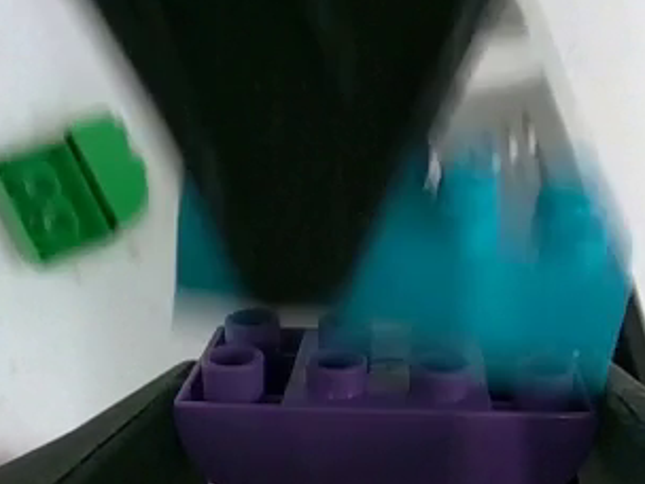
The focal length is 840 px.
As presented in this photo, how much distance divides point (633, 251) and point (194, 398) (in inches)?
19.05

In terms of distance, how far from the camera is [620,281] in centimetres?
12.1

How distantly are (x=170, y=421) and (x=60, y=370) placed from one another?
0.802 ft

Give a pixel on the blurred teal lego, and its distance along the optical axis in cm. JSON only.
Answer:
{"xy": [506, 266], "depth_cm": 12.1}

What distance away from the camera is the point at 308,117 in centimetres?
10.8

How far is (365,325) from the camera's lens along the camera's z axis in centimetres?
13.2

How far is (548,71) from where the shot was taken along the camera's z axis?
13.85 inches

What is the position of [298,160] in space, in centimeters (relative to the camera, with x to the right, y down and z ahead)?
(-0.3, -1.1, 11.1)

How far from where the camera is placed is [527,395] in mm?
125

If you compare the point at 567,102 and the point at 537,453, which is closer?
the point at 537,453

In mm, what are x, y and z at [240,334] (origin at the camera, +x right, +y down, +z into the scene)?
(-13, 15, 138)

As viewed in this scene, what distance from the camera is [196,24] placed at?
10.3cm

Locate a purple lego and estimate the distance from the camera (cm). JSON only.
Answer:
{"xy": [389, 451], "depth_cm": 12.6}

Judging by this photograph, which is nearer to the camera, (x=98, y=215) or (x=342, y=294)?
(x=342, y=294)

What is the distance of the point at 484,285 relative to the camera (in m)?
0.123

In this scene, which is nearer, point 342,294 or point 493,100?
point 342,294

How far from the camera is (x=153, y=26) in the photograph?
10.2 cm

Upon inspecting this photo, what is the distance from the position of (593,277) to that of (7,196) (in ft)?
0.888

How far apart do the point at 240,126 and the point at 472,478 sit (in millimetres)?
63
